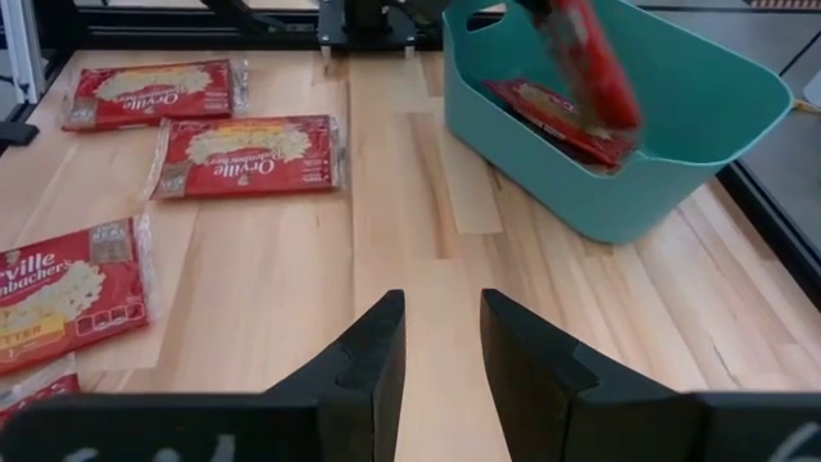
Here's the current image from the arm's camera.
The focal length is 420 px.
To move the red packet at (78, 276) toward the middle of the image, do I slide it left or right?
right
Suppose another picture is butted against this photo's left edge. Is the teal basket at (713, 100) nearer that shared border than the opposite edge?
no
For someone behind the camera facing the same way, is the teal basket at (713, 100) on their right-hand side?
yes
